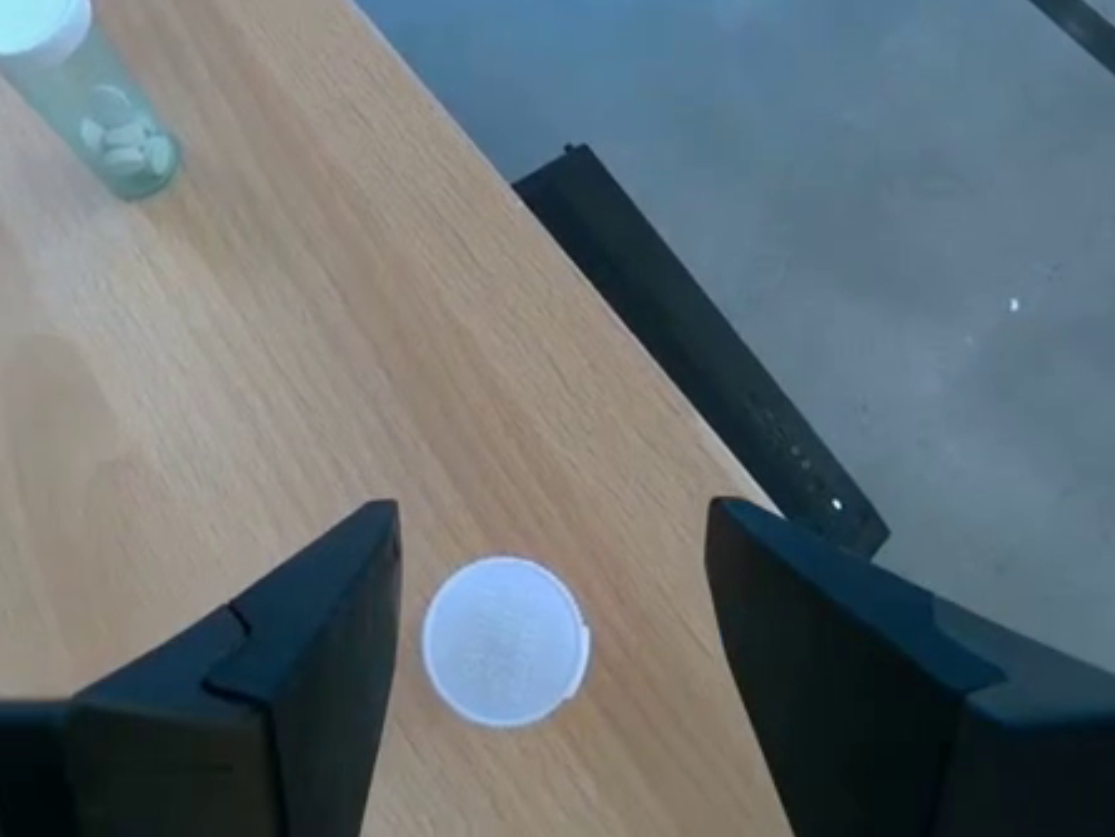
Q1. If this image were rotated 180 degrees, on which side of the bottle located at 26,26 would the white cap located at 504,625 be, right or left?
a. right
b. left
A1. b

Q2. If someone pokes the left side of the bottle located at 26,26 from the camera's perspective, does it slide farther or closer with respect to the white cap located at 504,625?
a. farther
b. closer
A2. b

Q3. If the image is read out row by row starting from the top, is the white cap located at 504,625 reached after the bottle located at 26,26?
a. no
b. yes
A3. b

